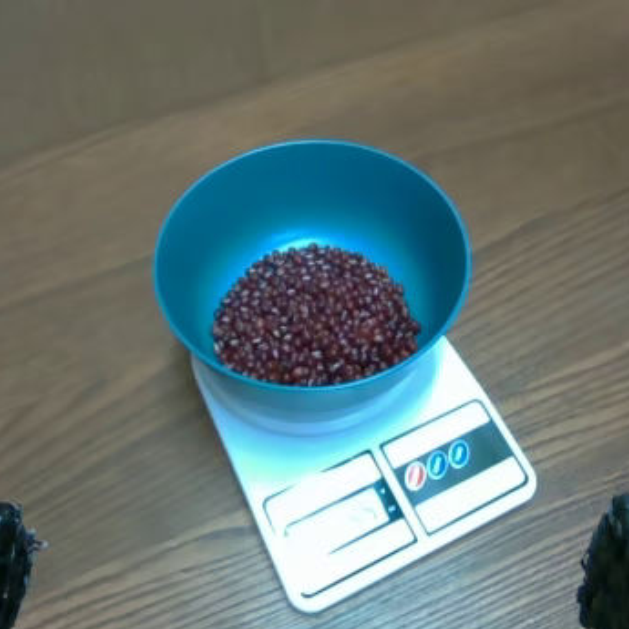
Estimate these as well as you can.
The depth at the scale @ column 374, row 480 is 32.9 centimeters.
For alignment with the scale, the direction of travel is right.
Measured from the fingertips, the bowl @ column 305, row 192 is 30.7 centimeters away.
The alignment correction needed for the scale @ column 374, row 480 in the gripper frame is 3.2 centimeters to the right and 14.8 centimeters down.
